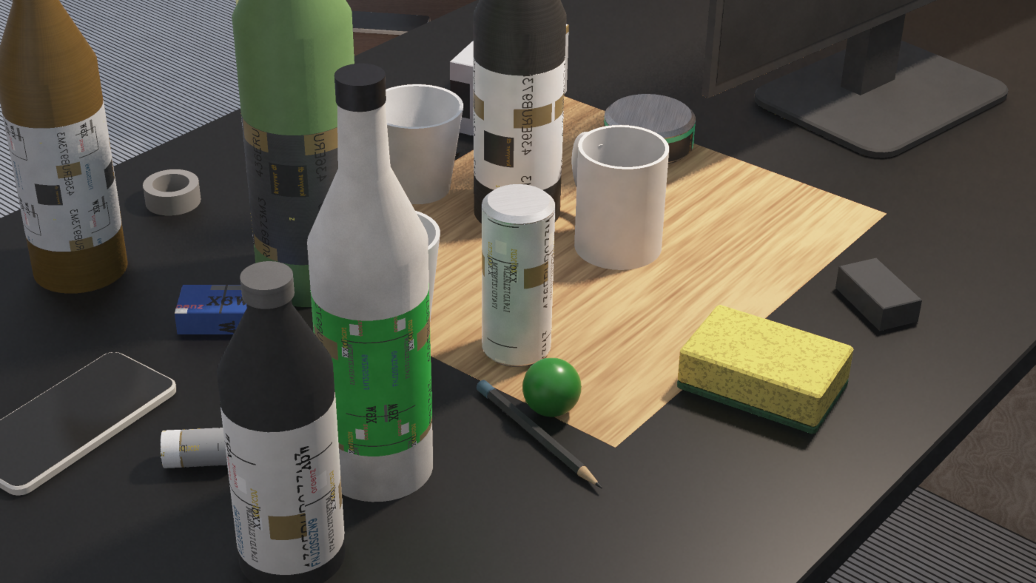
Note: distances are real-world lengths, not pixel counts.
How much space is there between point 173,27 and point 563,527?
9.847 feet

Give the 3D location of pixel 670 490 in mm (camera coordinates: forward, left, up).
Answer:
(1080, -105, -136)

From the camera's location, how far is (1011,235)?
4.462 ft

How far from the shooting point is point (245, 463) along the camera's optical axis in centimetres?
94.1

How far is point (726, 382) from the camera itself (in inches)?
45.15

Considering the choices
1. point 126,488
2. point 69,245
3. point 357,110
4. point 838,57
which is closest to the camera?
point 357,110

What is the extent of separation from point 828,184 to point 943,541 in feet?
3.57

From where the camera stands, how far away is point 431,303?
1.19 m

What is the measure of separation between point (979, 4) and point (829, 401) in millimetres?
802

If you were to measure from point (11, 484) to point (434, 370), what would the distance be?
315mm

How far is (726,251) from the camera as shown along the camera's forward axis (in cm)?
133.2

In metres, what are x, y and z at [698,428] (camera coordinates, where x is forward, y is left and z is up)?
(1.135, -0.131, -0.099)

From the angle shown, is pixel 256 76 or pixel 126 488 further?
pixel 256 76

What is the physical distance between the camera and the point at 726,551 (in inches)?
40.55

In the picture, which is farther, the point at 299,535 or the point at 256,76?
the point at 256,76

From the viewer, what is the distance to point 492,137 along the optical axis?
1.31 metres

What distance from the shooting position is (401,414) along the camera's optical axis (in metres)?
1.03
